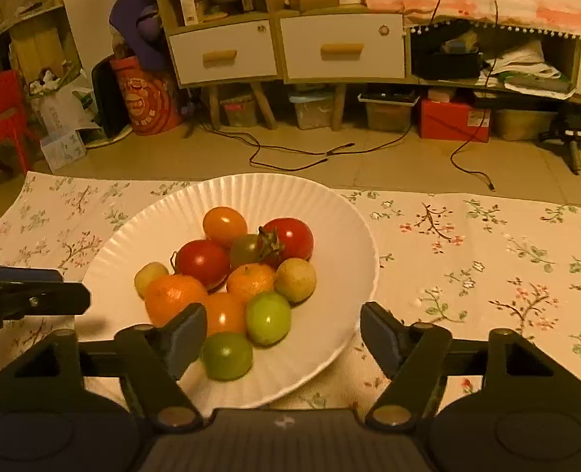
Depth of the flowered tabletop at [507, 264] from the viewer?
9.6 inches
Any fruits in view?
yes
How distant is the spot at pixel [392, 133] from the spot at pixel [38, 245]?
41.4 inches
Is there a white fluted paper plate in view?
yes
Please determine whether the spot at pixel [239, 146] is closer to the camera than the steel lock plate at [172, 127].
I don't see the steel lock plate anywhere in the frame.
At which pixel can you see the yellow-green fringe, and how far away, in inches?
I can't find the yellow-green fringe in this picture.
